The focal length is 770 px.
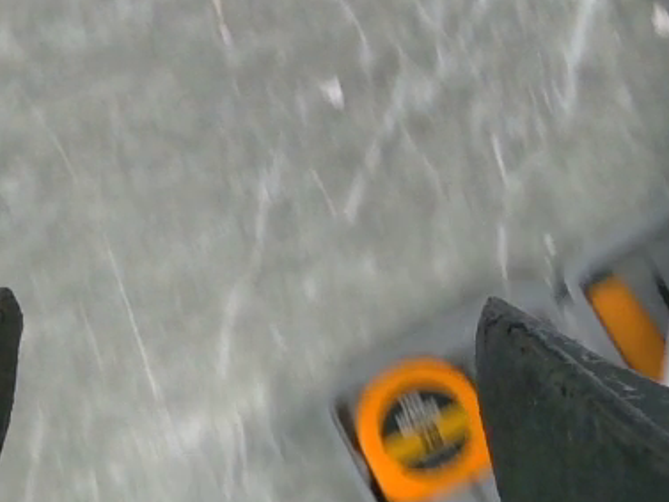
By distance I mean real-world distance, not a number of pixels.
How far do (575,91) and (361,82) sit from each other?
0.11 m

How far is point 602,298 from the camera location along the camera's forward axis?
38.5 centimetres

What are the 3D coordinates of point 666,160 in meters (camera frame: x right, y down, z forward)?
(0.167, -0.046, 0.399)

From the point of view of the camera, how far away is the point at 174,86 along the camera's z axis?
40.9 centimetres

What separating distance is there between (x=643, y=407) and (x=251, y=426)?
0.30 metres

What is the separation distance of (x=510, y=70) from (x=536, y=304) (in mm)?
123

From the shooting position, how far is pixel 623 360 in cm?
37.5

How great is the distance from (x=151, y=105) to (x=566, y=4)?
0.23 meters

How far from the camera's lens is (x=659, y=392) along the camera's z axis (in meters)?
0.10

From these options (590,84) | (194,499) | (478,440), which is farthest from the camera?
(590,84)

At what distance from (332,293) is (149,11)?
0.19 m

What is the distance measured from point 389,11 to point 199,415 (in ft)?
0.77

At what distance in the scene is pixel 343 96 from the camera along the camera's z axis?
40.7 cm

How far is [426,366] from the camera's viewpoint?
0.36 m

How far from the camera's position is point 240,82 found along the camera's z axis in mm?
409

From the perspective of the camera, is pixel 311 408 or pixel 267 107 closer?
pixel 311 408

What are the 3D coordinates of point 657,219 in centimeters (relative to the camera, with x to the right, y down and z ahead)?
(16.0, -1.6, 39.4)

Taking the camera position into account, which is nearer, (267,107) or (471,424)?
(471,424)

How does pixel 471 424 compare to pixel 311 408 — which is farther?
pixel 311 408

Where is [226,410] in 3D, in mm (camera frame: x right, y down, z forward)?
(-55, 79, 382)

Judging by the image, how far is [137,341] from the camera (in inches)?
15.27

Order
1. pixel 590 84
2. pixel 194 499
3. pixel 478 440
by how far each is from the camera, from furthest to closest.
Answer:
pixel 590 84 → pixel 194 499 → pixel 478 440

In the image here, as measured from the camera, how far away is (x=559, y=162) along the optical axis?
1.310 ft
